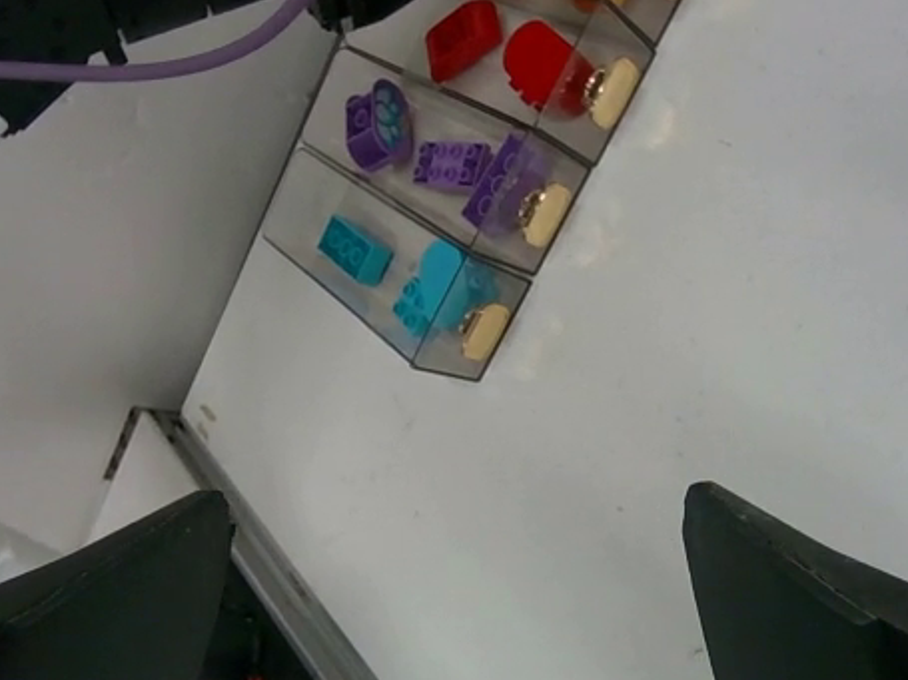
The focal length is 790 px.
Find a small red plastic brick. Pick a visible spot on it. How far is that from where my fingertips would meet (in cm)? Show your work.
Where the fingertips would meet: at (455, 502), depth ≈ 14.9 cm
Small red plastic brick: at (463, 36), depth ≈ 55.9 cm
Forward = object depth - fingertip depth = 55.9 - 14.9 = 41.0 cm
Right of the fingertips ≈ -0.8 cm
Down from the fingertips ≈ -27.8 cm
Straight-line distance = sqrt(forward^2 + right^2 + down^2) = sqrt(41.0^2 + (-0.8)^2 + (-27.8)^2) = 49.5 cm
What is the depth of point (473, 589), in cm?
52.0
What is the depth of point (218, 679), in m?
0.629
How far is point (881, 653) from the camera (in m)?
0.076
